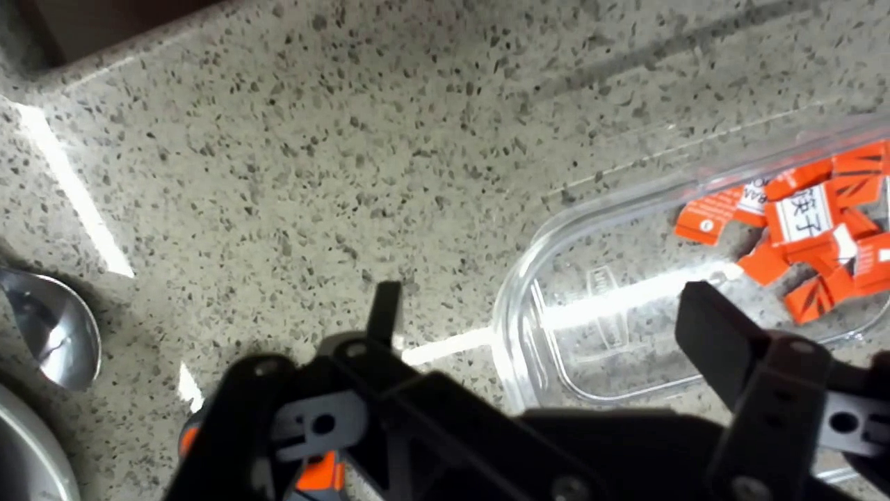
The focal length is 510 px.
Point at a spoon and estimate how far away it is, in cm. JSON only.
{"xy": [53, 330], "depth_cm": 22.2}
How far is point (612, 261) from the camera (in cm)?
22.7
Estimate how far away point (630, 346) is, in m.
0.240
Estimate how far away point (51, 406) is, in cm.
25.3
